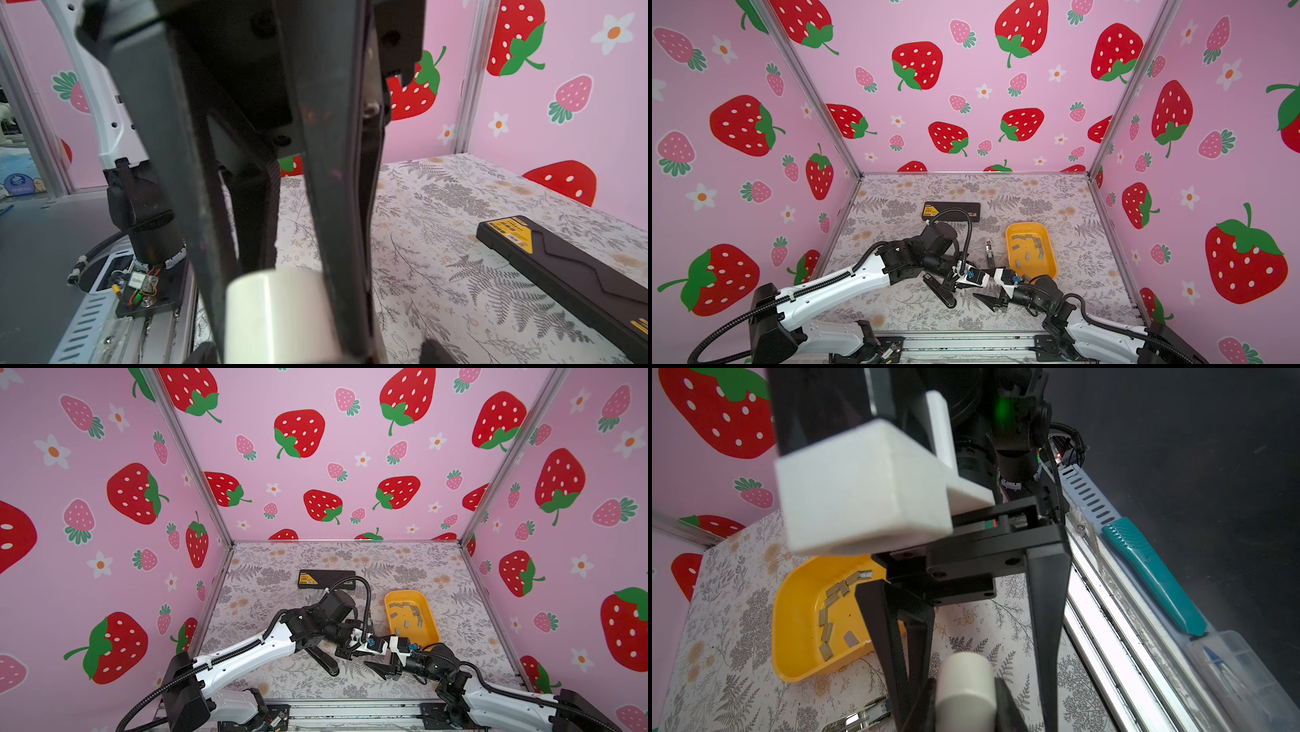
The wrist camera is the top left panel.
<question>What's the distance between the gripper's fingertips and the small whitish stapler @ (276, 322)?</question>
<answer>about 53mm</answer>
